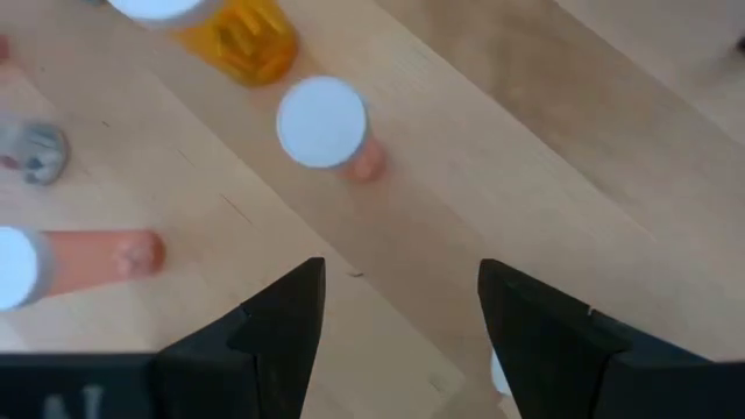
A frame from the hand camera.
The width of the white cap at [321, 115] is 2.6 centimeters.
